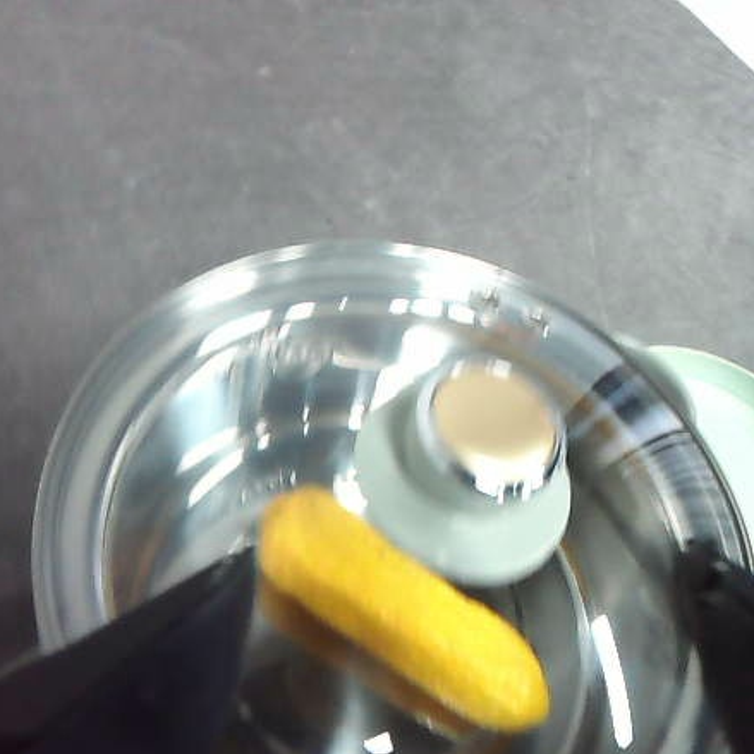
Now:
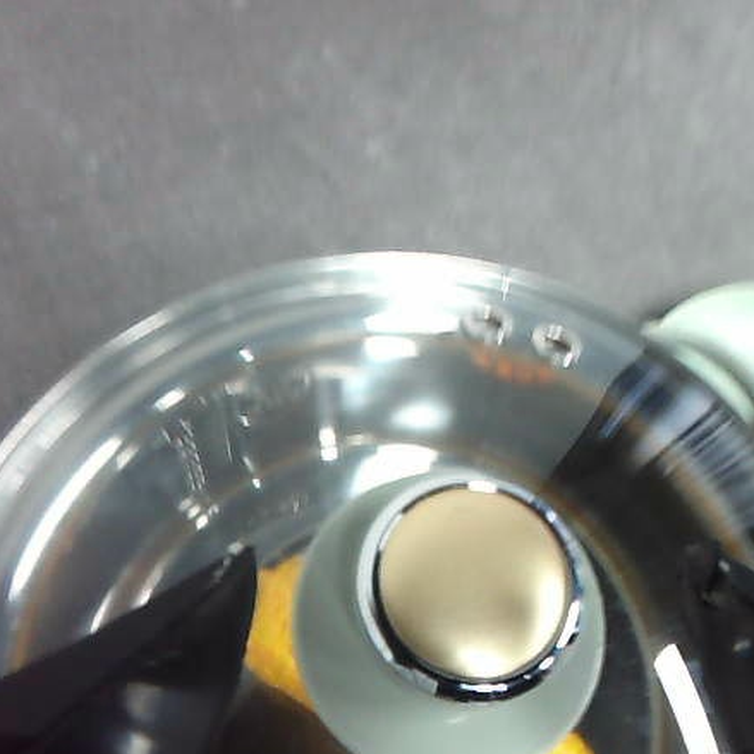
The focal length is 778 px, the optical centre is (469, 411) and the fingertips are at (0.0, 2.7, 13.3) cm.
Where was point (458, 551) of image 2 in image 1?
[484, 407]
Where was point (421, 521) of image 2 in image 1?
[457, 386]
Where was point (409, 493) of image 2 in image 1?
[443, 373]
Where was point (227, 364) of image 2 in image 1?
[280, 316]
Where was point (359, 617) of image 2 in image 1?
[415, 445]
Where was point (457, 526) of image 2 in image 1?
[482, 393]
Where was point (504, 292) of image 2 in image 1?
[500, 287]
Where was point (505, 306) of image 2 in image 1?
[502, 291]
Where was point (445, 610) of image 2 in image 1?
[476, 438]
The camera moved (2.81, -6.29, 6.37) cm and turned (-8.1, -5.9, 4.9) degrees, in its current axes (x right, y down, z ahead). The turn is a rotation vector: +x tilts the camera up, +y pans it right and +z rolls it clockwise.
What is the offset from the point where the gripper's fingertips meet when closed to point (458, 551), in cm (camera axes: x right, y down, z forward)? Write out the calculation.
In image 1: (484, 407)
Lens distortion: small
Without the rotation = (484, 407) rotated by (8.1, 5.9, -4.9) degrees = (560, 291)
Disparity in y = 291 - 551 = -260 px
Pixels from centre = 291 - 411 = -120 px
Depth = (focal length · move down - pixels from centre · move ahead) / disparity = (778 · (-6.29) - (-120) · 6.37) / (-260) = (-4893.62 - (-764.4)) / (-260) = -4129.22 / (-260) = 15.9 cm
Right of the camera = (x - centre x) · depth / focal length = (458 - 469) · 15.9 / 778 = -0.2 cm
Down from the camera = (y - centre y) · depth / focal length = (551 - 411) · 15.9 / 778 = 2.9 cm
From the fingertips = (right, down, depth) - fingertips = (-0.2, 2.9, 15.9) - (0.0, 2.7, 13.3) = (-0.2, 0.2, 2.6) cm
Between the fingers? no
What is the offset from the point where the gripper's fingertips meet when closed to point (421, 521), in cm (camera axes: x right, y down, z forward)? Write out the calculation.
In image 1: (457, 386)
Lens distortion: small
Without the rotation = (457, 386) rotated by (8.1, 5.9, -4.9) degrees = (531, 272)
Disparity in y = 272 - 521 = -249 px
Pixels from centre = 272 - 411 = -139 px
Depth = (focal length · move down - pixels from centre · move ahead) / disparity = (778 · (-6.29) - (-139) · 6.37) / (-249) = (-4893.62 - (-885.43)) / (-249) = -4008.19 / (-249) = 16.1 cm
Right of the camera = (x - centre x) · depth / focal length = (421 - 469) · 16.1 / 778 = -1.0 cm
Down from the camera = (y - centre y) · depth / focal length = (521 - 411) · 16.1 / 778 = 2.3 cm
From the fingertips = (right, down, depth) - fingertips = (-1.0, 2.3, 16.1) - (0.0, 2.7, 13.3) = (-1.0, -0.4, 2.8) cm
Between the fingers? no
